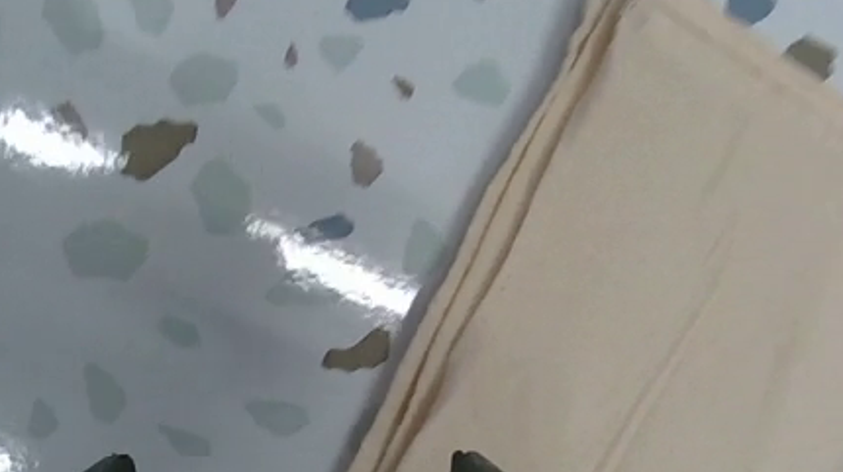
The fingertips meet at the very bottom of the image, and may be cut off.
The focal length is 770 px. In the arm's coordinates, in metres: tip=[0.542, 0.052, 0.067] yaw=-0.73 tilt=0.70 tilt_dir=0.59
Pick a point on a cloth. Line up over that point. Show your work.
Cloth: pixel (687, 322)
Going straight down, the gripper lands at: (259, 396)
Error right in the image ≈ 0.126 m
Error up in the image ≈ 0.016 m
Image right, in the arm's axes = (cos(yaw), sin(yaw)) = (cos(-0.73), sin(-0.73)) = (0.745, -0.667)
Image up, in the arm's axes = (-sin(yaw), cos(yaw)) = (0.667, 0.745)
Move = error right · image right + error up · image up = 0.126 · (0.745, -0.667) + 0.016 · (0.667, 0.745) = (0.105, -0.072) m
Goal = tip + move = (0.542, 0.052) + (0.105, -0.072) = (0.647, -0.020) m
Distance to move = √(0.105² + (-0.072)²) = 0.127 m
Already lined up (within 0.02 m)? 0.127 ≥ 0.02, so no
